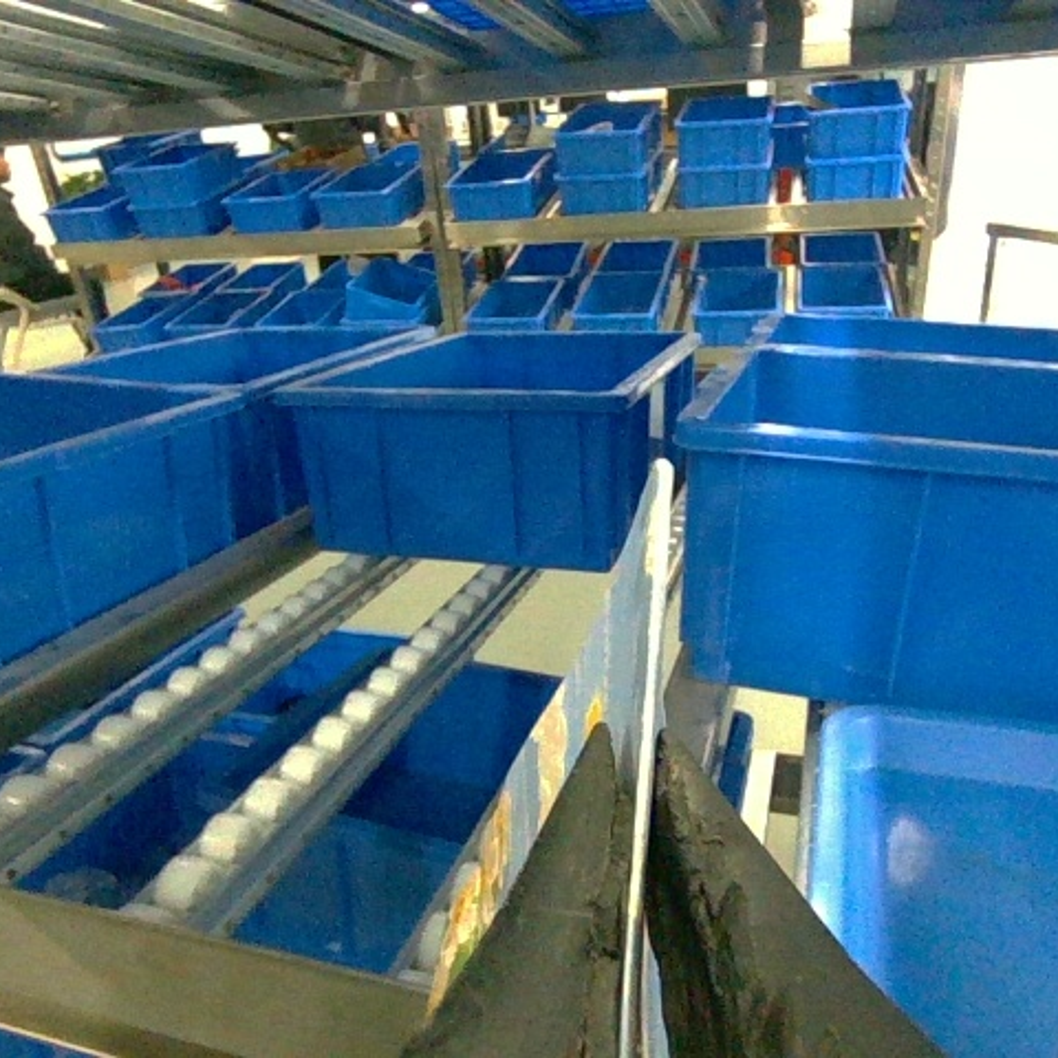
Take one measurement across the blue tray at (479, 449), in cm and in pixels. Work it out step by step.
Physical span ≈ 32.2 cm
Opposite edges: (299, 446), (650, 453)
Span in pixels = sqrt((650 - 299)^2 + (453 - 446)^2) = 351 px
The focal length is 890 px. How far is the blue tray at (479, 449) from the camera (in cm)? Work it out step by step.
Depth = focal length * physical span / span in pixels = 890 * 32.2 / 351 = 81.6 cm
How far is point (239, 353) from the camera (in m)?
1.18
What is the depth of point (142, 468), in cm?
71.9
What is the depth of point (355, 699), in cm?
63.5
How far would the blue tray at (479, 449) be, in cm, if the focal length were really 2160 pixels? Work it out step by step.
Depth = focal length * physical span / span in pixels = 2160 * 32.2 / 351 = 198.2 cm
